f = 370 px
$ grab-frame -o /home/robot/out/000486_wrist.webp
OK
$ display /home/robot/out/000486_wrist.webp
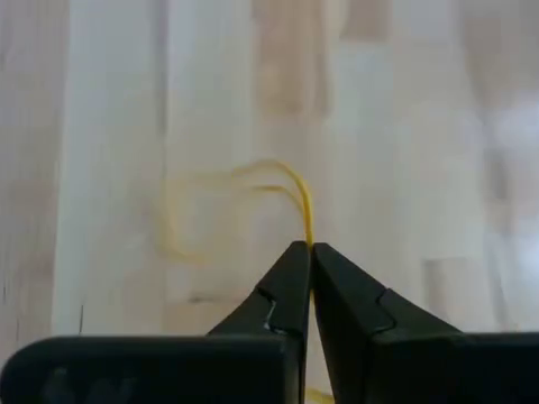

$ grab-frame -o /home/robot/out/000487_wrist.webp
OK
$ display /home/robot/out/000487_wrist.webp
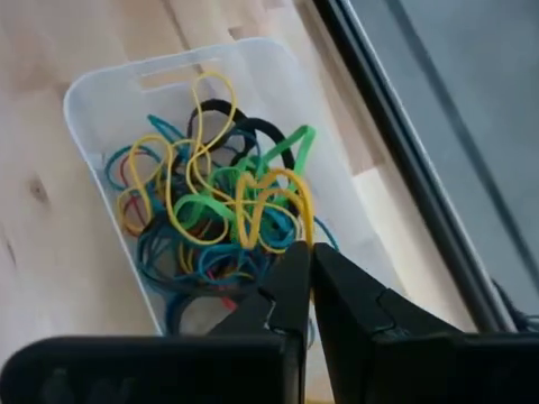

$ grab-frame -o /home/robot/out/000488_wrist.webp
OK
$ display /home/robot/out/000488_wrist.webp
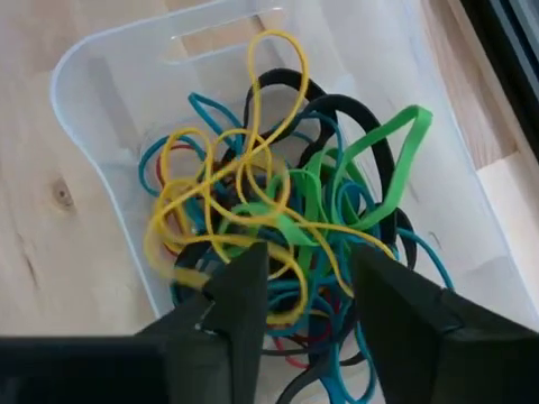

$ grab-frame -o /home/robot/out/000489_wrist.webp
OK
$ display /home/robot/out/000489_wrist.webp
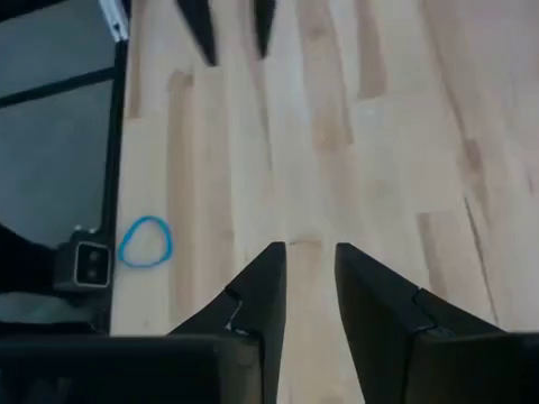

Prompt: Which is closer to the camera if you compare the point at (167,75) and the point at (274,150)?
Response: the point at (274,150)

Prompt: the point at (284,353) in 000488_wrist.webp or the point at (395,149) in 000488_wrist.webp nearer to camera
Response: the point at (284,353) in 000488_wrist.webp

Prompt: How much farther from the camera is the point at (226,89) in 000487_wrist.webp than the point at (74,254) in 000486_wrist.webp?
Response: 14.6 centimetres

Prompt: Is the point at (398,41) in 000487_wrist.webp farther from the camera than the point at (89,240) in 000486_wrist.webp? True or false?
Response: true

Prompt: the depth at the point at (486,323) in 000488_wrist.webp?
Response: 6.0 centimetres

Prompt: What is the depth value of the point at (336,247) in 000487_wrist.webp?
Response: 30.1 centimetres

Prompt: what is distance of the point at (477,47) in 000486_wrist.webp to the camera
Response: 22.7 centimetres

